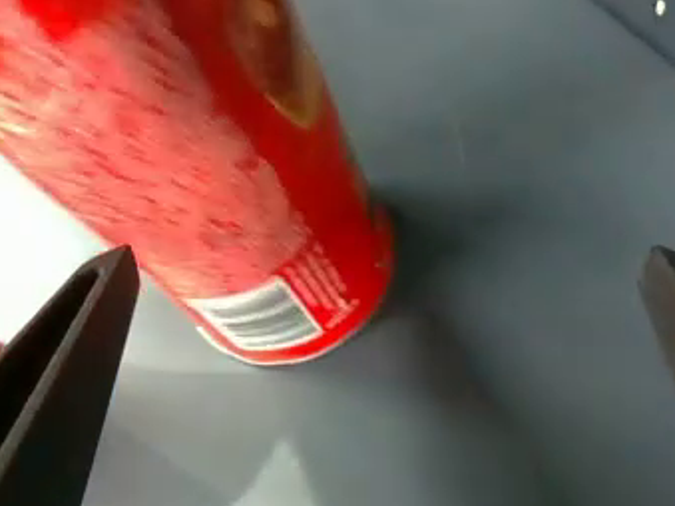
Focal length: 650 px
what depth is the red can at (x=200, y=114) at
4.4 inches
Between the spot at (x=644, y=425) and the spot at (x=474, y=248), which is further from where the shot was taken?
the spot at (x=474, y=248)
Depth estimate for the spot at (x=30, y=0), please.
3.4 inches
